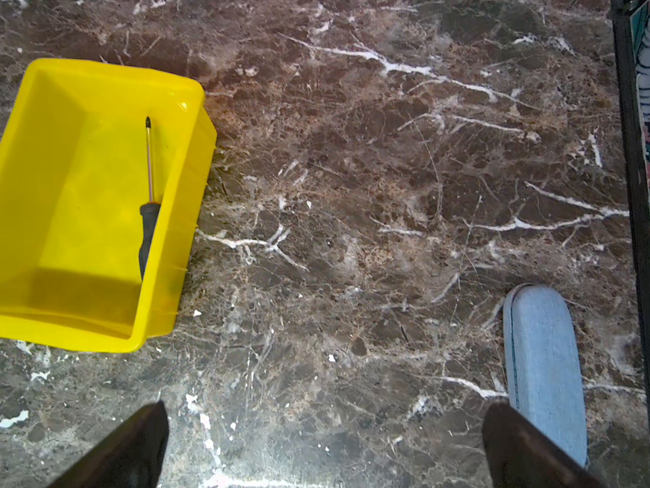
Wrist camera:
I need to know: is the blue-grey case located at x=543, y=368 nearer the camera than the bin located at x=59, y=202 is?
yes
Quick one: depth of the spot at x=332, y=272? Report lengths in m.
about 0.345 meters
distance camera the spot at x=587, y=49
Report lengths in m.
about 0.396 meters
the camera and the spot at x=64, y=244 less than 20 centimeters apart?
no
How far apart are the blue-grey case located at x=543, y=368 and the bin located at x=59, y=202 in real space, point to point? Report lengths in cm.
about 52.0 centimeters
